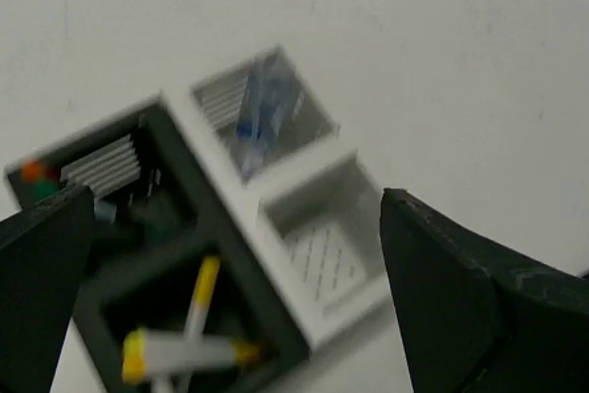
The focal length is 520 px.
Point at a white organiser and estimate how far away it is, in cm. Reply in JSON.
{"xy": [313, 268], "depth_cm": 41.9}
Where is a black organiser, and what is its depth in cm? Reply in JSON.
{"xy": [134, 159], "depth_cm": 36.9}
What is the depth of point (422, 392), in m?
0.113
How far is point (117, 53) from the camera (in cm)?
50.1
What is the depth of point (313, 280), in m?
0.415
